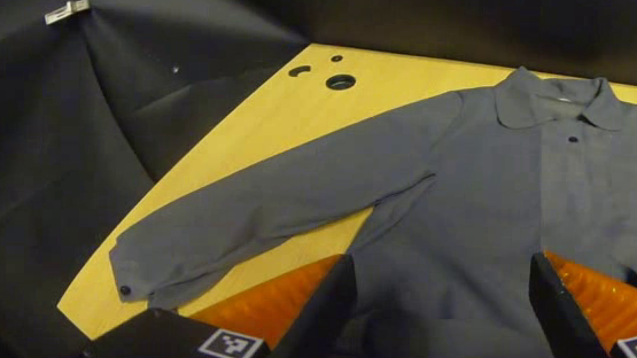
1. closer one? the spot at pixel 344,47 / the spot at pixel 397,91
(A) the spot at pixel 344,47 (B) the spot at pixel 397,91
B
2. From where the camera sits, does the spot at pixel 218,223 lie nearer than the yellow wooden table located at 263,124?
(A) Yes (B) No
A
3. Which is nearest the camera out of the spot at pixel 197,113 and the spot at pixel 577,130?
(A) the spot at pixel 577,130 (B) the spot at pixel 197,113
A
